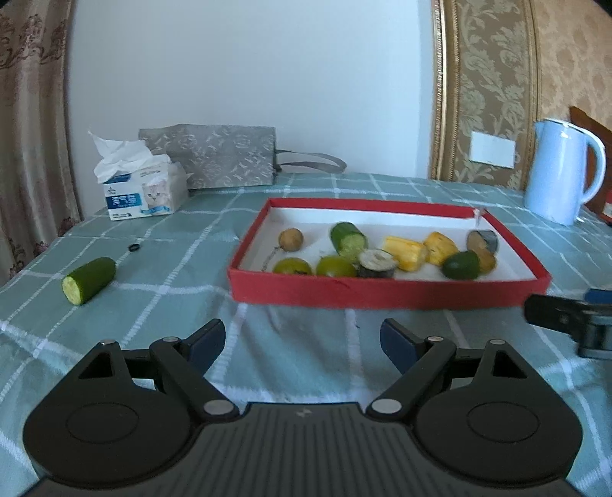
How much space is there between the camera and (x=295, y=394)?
16.0 cm

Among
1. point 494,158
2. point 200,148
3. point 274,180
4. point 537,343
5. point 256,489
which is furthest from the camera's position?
point 494,158

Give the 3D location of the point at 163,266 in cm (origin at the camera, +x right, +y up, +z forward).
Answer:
(-15.6, -1.3, 29.2)

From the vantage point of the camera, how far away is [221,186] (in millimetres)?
521

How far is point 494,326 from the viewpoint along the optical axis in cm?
20.6

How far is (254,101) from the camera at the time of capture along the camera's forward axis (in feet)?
2.428

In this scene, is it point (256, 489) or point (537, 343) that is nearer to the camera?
point (256, 489)

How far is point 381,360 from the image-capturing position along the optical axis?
185mm

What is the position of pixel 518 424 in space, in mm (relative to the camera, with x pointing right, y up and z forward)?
(49, -39, 42)

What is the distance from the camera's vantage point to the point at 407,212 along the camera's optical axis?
0.377m

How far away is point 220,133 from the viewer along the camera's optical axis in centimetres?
50.1

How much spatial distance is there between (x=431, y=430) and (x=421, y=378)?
23 mm

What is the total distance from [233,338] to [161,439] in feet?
0.534

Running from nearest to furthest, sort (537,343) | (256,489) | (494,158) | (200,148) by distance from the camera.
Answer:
1. (256,489)
2. (537,343)
3. (200,148)
4. (494,158)

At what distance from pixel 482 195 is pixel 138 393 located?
0.718 metres

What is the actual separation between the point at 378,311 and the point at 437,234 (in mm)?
131

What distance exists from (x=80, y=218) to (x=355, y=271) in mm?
1181

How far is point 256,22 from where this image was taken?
0.624 m

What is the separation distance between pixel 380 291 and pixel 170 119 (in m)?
0.852

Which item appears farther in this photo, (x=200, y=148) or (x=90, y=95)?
(x=90, y=95)

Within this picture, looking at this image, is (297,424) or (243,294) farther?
(243,294)

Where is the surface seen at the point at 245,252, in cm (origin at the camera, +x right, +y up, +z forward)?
(-5.7, 0.2, 27.4)

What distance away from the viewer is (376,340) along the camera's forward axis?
20.3 cm
